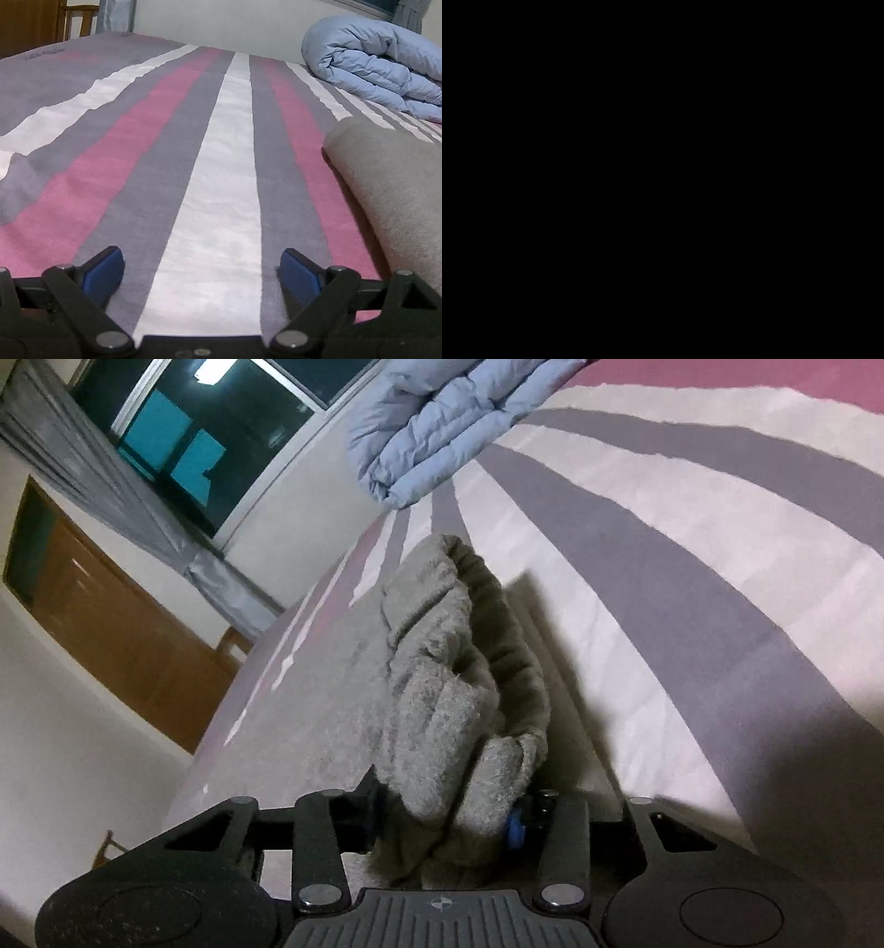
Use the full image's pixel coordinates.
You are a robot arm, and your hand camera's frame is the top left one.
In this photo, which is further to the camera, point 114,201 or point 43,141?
point 43,141

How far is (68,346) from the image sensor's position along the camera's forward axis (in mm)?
51

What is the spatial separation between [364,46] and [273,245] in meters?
0.83

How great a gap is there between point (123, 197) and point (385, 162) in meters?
0.19

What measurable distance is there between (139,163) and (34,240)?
11.1cm

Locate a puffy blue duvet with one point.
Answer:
(382, 66)

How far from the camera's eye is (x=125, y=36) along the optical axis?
996 mm

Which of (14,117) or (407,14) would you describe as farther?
(407,14)

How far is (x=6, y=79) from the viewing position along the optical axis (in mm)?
384

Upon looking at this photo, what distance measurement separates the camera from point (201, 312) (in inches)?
4.91

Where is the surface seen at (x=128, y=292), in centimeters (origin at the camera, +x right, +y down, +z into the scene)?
(-4.1, 5.1, 12.7)

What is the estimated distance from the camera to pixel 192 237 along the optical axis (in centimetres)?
17.0

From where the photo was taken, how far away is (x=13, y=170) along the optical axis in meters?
0.19

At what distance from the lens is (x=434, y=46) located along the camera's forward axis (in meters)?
0.74

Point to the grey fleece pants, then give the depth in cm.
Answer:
(432,213), 15.5 cm

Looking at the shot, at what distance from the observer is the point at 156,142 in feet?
0.89

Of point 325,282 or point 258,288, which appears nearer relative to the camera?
point 325,282

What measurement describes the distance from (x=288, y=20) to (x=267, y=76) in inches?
40.10

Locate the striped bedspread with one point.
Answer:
(210, 188)

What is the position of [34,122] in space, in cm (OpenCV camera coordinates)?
(-19.2, -5.9, 26.6)
